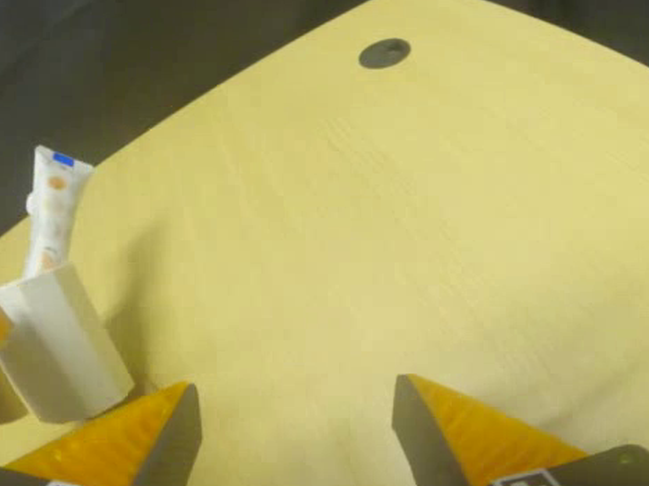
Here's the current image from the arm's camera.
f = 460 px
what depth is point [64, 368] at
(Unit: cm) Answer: Roughly 24.4 cm
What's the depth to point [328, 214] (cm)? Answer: Roughly 34.7 cm
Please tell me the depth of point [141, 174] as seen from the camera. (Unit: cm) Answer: Roughly 49.0 cm
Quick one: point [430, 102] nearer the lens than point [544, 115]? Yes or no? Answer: No
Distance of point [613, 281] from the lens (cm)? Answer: Roughly 23.1 cm
